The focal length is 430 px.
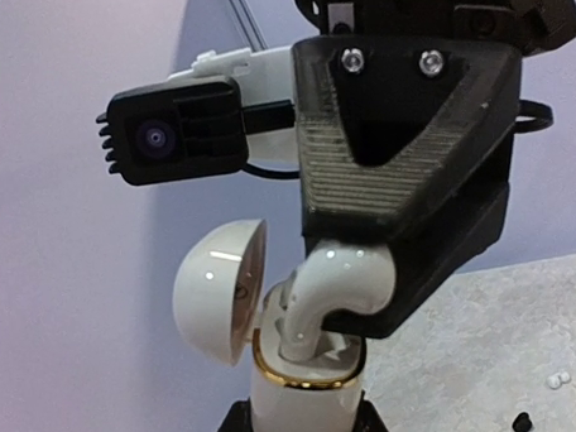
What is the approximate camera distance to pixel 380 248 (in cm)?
6.7

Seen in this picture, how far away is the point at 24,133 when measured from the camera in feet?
1.775

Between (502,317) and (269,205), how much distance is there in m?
0.495

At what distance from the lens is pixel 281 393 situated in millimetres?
71

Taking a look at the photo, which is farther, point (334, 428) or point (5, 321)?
point (5, 321)

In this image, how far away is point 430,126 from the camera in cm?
7.7

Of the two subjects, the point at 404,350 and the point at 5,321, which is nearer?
the point at 5,321

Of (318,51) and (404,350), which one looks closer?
(318,51)

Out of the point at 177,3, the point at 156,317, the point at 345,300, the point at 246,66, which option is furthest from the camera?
the point at 177,3

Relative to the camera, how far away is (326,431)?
0.074 meters

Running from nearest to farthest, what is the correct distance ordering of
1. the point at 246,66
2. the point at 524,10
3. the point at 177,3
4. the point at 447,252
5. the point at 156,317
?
1. the point at 447,252
2. the point at 246,66
3. the point at 524,10
4. the point at 156,317
5. the point at 177,3

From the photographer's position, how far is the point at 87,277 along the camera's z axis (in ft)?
1.892

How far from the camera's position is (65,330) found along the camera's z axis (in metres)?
0.535

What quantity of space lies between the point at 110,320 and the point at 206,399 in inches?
8.42

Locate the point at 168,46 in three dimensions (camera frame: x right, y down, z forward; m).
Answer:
(-0.231, -0.324, 0.762)

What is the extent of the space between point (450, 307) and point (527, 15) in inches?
24.04

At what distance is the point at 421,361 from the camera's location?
0.604m

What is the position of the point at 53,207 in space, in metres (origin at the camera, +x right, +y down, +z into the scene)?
(-0.338, -0.009, 0.559)

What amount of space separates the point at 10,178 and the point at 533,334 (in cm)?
76.5

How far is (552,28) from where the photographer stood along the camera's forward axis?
0.588ft

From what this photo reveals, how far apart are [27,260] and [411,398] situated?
1.830 feet

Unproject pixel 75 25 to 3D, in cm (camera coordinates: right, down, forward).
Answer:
(-36.4, -31.8, 62.0)

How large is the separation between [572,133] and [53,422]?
0.932 metres
